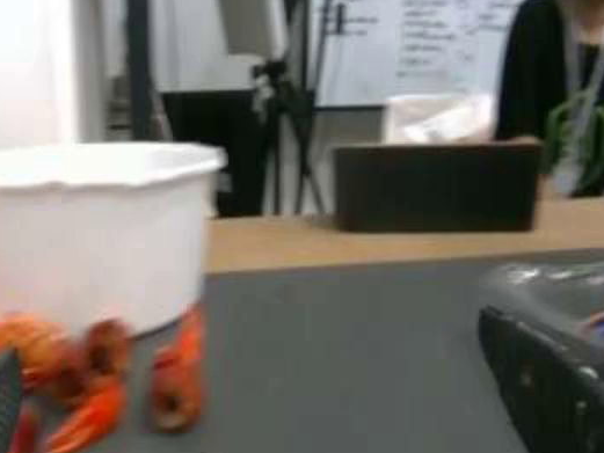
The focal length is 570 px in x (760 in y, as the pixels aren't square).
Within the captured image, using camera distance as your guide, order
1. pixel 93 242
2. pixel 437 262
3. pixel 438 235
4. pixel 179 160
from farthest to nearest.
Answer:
pixel 438 235, pixel 437 262, pixel 179 160, pixel 93 242

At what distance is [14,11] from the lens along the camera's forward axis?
60.7cm

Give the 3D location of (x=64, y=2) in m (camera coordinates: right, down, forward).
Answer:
(-0.284, -0.202, 0.663)

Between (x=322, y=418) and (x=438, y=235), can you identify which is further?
(x=438, y=235)

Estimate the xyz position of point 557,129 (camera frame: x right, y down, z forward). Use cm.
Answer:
(80.7, -22.7, 204.6)

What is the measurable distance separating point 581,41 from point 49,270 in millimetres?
2005

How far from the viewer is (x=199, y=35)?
2.619m

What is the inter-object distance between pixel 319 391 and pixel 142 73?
0.607 metres

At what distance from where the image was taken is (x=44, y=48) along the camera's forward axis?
0.623 metres

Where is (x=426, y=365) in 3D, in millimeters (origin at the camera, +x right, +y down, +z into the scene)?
(76, 66, 371)

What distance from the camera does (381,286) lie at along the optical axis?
20.13 inches

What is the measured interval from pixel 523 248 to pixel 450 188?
0.094 m

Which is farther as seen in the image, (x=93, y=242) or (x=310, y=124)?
(x=310, y=124)

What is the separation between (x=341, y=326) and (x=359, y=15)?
8.149ft

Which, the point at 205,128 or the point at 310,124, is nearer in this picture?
the point at 310,124

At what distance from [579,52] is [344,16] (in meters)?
1.046

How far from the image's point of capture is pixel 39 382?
29.5 cm

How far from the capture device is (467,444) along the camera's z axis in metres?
0.292

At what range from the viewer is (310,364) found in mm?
365

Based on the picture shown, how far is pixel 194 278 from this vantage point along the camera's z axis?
1.414 ft

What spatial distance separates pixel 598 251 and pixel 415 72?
7.671 ft

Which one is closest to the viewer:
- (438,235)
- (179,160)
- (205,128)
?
(179,160)

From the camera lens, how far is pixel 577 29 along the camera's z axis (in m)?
2.012
